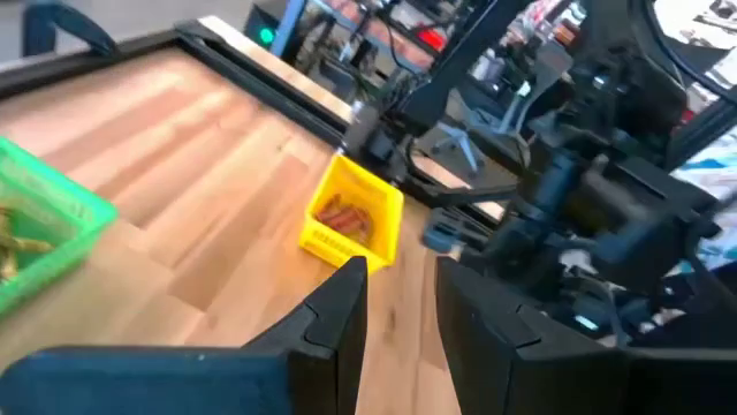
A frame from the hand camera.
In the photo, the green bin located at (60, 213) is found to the left of the gripper.
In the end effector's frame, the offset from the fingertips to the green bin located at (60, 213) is 0.256 m to the left, 0.047 m down and 0.175 m forward.
